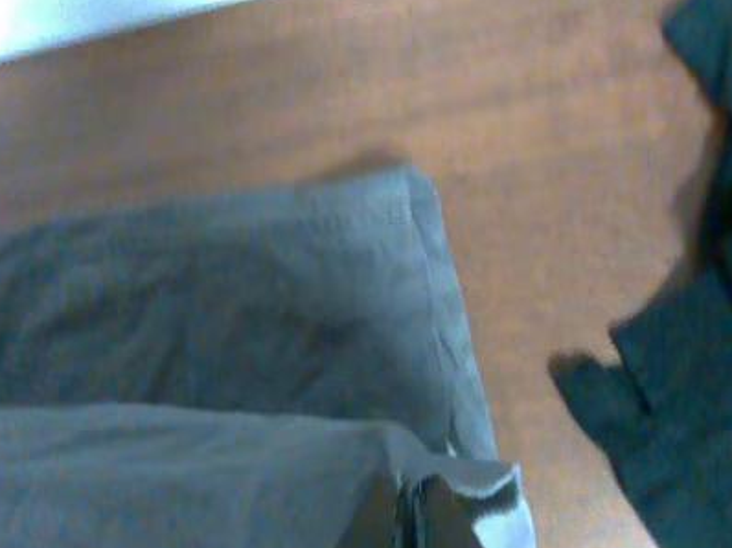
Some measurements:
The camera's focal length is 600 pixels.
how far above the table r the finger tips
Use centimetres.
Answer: The tool tip's height over the table is 22.9cm.
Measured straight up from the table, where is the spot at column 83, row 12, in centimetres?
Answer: Measured up from the table, the spot at column 83, row 12 is at 2.4cm.
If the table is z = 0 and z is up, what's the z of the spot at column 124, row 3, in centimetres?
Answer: Measured up from the table, the spot at column 124, row 3 is at 2.2cm.
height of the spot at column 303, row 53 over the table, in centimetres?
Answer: The spot at column 303, row 53 is 0.0cm above the table.
